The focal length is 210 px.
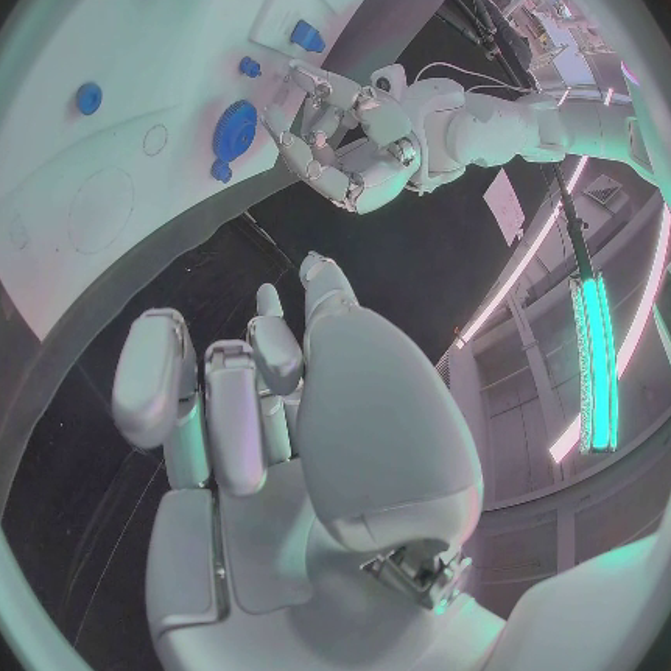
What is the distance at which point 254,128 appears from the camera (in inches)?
7.27

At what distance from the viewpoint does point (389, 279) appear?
1.041 m

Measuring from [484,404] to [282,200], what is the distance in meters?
3.054

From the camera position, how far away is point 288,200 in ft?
3.157

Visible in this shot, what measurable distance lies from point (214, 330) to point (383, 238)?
32.45 inches

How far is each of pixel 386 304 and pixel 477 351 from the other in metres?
2.412

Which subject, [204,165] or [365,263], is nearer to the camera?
[204,165]

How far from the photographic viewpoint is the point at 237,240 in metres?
0.846

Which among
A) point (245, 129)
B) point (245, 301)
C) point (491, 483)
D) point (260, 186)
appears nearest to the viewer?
point (245, 129)

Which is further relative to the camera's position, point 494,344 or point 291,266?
point 494,344

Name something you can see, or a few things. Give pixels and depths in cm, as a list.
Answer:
- gear (238,122): 16.2 cm

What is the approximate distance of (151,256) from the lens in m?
0.184

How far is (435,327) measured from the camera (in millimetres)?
1086

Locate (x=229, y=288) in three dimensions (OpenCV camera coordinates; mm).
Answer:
(-422, -149, 767)

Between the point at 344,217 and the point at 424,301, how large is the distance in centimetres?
53.4

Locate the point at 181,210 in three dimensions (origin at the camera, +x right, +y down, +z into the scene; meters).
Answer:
(-0.181, -0.117, 0.190)

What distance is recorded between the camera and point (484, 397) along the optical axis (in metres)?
2.479

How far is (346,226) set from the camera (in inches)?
38.71
